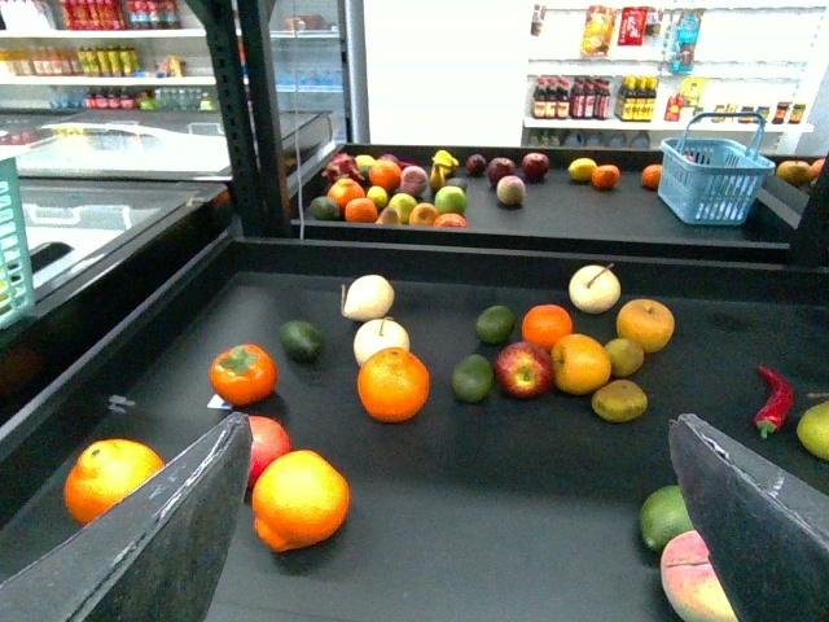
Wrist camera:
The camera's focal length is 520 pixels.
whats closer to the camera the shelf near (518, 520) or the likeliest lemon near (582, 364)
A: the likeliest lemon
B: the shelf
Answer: B
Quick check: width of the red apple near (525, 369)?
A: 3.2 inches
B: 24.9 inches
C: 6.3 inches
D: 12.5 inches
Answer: A
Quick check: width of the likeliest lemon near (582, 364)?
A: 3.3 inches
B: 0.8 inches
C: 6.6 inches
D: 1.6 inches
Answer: A
